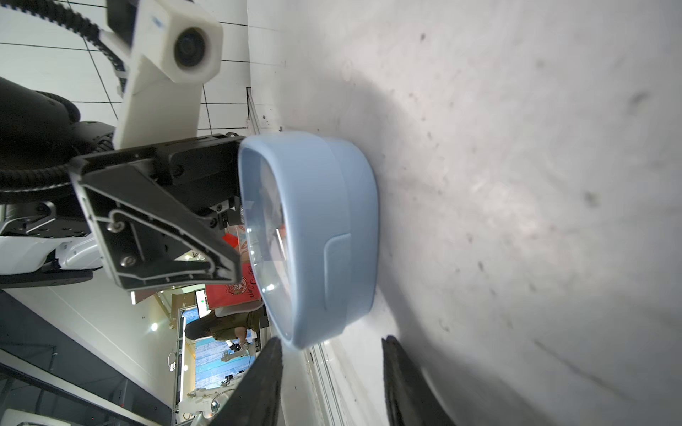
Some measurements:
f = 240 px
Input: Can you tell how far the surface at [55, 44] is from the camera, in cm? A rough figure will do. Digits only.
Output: 40
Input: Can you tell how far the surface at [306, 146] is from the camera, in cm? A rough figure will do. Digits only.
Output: 9
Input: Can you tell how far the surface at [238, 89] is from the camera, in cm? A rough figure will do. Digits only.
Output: 54
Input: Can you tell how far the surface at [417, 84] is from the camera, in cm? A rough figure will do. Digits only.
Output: 6
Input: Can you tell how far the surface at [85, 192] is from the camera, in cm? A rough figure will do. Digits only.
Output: 11
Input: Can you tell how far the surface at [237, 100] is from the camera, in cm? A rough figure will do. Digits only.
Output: 56
